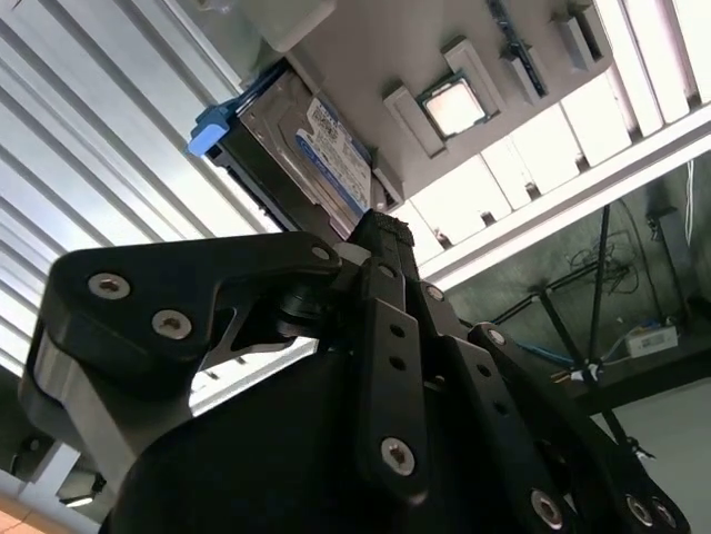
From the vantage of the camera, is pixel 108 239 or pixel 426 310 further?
pixel 108 239

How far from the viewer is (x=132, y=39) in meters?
0.295

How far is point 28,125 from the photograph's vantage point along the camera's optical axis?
32.8 cm

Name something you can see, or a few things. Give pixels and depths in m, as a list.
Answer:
- disk (302, 139): 0.212 m

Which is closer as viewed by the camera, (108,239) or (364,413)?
(364,413)

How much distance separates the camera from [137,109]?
1.049ft

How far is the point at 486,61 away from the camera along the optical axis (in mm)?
288

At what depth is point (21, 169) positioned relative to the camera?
0.347 meters

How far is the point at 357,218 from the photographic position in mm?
220

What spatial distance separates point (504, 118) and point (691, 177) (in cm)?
121.9

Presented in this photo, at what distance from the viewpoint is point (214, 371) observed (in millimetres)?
462

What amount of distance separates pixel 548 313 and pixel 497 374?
53.27 inches

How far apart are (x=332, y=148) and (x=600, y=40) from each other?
0.576 feet

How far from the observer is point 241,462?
60mm

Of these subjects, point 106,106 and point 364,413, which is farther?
point 106,106

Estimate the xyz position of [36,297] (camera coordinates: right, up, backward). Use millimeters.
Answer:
(-303, -31, -417)

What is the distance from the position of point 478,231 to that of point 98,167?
31.0cm

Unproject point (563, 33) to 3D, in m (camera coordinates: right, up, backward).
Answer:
(0.131, 0.144, -0.272)
